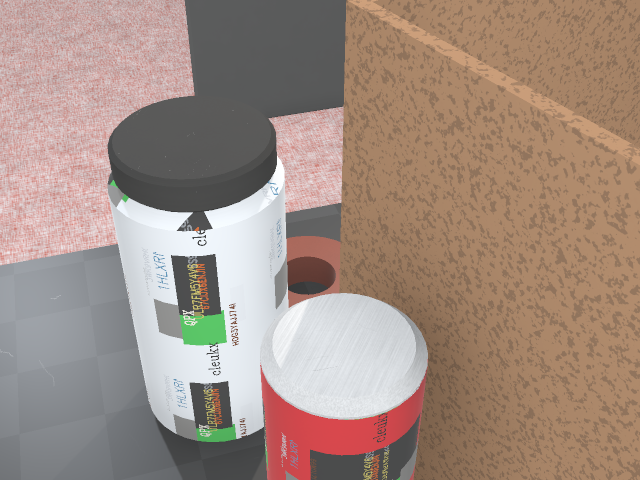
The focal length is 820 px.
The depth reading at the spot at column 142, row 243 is 12.4 inches.
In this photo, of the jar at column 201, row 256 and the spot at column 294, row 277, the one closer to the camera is the jar at column 201, row 256.
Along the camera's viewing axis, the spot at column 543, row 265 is 8.6 inches out.
